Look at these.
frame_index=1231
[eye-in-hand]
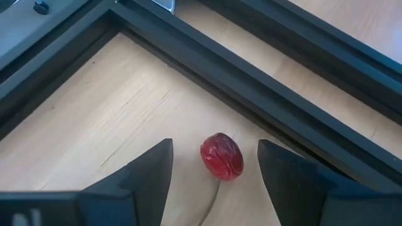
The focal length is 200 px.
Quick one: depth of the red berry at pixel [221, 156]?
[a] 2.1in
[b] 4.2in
b
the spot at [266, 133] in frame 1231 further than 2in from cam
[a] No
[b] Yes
b
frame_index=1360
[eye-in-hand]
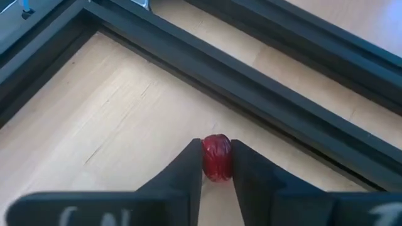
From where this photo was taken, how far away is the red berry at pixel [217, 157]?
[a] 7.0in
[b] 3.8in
b
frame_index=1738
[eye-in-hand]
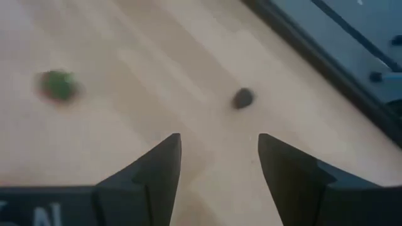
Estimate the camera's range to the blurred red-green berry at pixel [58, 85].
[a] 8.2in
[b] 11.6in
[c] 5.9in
a
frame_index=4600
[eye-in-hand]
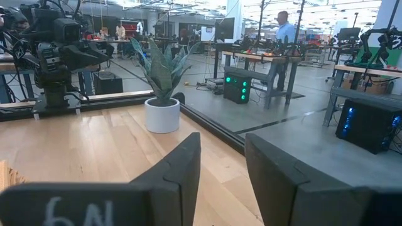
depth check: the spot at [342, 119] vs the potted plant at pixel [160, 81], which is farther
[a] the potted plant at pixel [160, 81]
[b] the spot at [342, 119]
b
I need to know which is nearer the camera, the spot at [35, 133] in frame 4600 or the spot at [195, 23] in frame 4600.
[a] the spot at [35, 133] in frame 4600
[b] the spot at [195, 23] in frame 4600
a
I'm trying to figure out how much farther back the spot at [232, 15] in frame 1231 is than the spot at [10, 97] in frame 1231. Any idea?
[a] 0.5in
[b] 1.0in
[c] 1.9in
c
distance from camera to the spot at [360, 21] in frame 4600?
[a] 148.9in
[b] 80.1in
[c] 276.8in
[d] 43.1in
a
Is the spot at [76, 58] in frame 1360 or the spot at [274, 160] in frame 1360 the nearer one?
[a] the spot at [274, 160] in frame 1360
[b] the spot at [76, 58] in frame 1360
a
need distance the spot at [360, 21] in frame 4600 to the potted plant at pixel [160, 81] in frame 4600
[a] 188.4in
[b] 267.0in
a
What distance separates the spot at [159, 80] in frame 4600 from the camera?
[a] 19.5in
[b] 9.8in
a
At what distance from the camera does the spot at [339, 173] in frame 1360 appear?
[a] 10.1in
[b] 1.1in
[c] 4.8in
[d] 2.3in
c
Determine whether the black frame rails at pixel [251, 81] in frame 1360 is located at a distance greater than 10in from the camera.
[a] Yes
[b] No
b
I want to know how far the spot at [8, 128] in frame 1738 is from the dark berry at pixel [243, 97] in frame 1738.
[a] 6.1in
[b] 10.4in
b
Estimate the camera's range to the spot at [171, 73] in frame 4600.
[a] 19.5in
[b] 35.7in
a
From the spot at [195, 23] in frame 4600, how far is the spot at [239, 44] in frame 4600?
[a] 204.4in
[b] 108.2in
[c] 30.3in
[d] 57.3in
d
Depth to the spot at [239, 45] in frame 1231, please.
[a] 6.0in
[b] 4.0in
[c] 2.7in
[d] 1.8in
a
